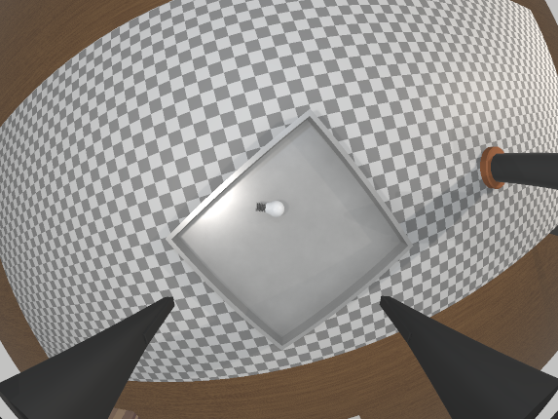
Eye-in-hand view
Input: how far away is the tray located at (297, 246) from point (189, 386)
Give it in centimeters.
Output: Close to 171.7 centimeters.
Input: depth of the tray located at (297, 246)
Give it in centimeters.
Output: 37.4 centimeters or so.
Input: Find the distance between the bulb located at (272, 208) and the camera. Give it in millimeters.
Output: About 341 millimeters from the camera.
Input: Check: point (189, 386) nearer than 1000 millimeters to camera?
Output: No
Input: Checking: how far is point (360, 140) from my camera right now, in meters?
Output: Somewhere near 0.354 meters.
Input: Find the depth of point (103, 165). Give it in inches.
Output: About 13.7 inches.
